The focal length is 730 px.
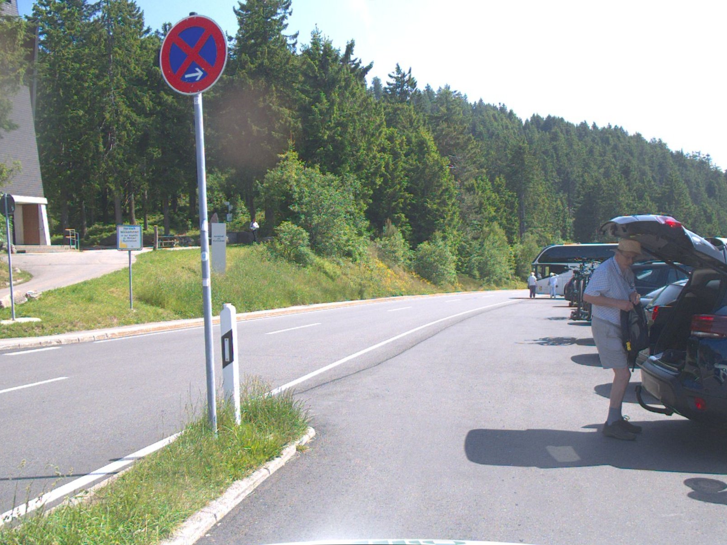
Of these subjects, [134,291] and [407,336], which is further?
[134,291]

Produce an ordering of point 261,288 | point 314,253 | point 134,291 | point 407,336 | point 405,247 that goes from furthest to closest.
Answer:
point 405,247
point 314,253
point 261,288
point 134,291
point 407,336

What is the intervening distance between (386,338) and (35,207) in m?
35.8

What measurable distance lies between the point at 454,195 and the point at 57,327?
59636mm

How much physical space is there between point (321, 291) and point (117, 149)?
2695 cm

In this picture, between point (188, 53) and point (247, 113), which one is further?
point (247, 113)

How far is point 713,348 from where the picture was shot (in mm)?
5875

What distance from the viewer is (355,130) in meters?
59.3

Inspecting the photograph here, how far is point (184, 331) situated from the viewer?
2036cm

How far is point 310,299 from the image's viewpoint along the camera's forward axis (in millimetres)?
39247

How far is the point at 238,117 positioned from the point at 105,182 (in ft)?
39.6

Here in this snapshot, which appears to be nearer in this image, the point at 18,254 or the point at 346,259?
the point at 18,254

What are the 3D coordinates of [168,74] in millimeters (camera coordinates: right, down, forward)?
(-1508, -1463, 5686)

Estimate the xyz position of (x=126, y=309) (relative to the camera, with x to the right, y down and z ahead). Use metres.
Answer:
(-7.74, 1.14, 23.98)

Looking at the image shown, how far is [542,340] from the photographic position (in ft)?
50.0

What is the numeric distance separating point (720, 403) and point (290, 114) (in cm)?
5262

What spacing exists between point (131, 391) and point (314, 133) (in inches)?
1868

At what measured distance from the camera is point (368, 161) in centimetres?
6133

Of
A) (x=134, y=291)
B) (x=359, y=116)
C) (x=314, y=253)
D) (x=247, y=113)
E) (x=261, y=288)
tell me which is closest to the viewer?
(x=134, y=291)

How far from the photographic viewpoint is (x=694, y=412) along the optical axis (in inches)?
236

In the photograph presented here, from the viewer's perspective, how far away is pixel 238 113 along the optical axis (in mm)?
61885

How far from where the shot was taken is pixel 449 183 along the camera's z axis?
78188 mm

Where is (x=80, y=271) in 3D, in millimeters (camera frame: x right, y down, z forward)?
(-12707, -31, 33009)
